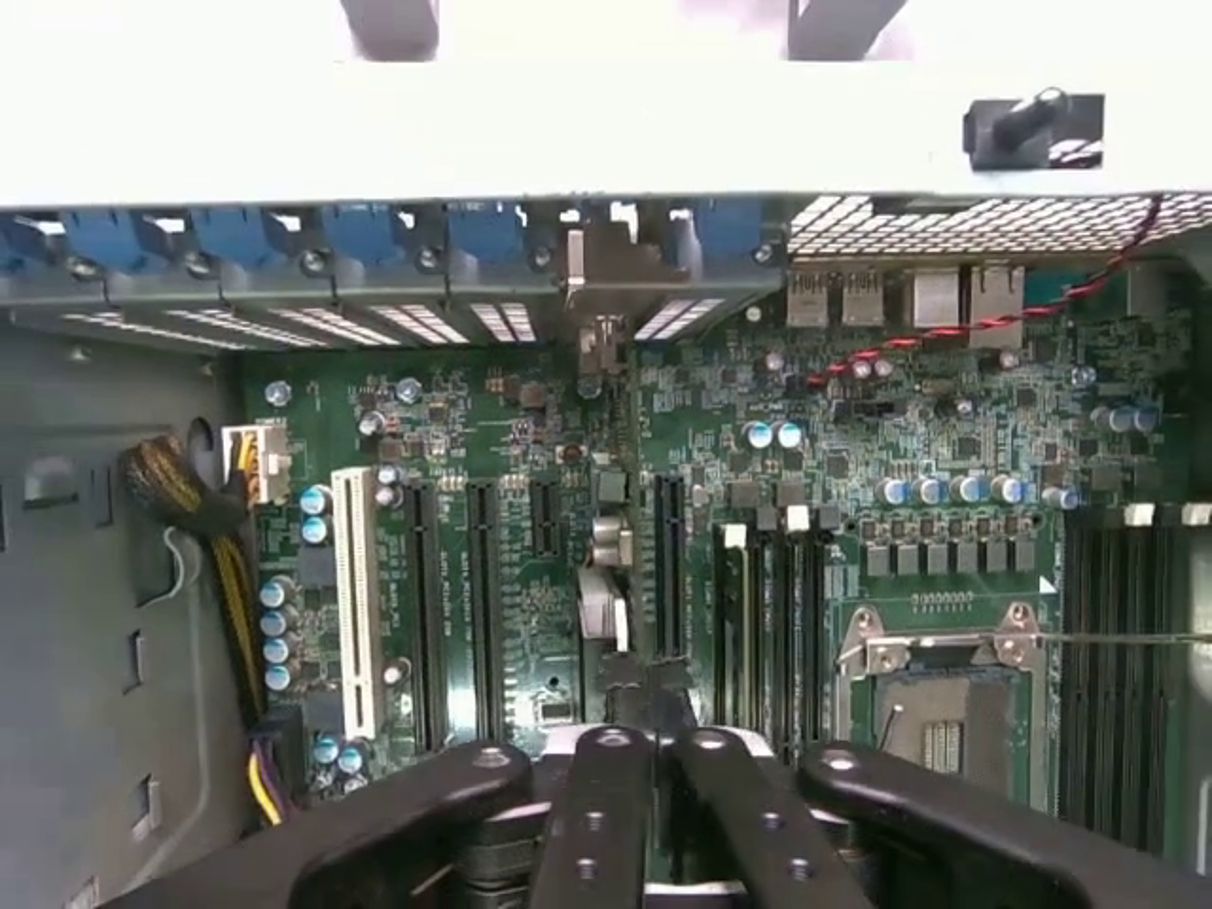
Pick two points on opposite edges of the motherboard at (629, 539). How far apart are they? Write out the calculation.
Physical size: about 27.9 cm
Opposite edges: (257, 534), (1073, 547)
Size in the image = sqrt((1073 - 257)^2 + (547 - 534)^2) = 816 px
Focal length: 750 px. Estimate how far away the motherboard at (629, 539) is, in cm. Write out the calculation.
Distance = focal length * physical size / size in the image = 750 * 27.9 / 816 = 25.6 cm
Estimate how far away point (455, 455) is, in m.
0.245
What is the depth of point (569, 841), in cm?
8.0
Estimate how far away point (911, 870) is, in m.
0.093
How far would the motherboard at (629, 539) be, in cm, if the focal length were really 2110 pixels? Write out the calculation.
Distance = focal length * physical size / size in the image = 2110 * 27.9 / 816 = 72.1 cm
